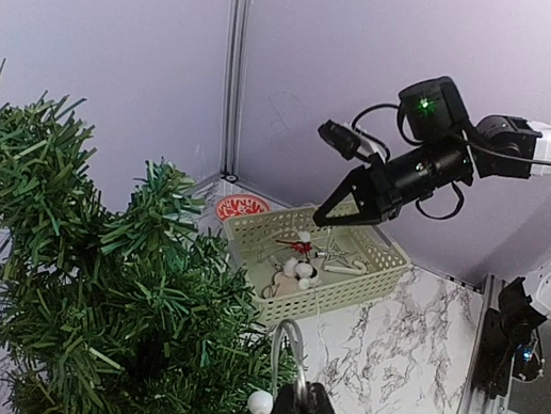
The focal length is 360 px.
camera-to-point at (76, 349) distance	114 mm
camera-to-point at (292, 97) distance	808 mm
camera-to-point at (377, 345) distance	549 mm
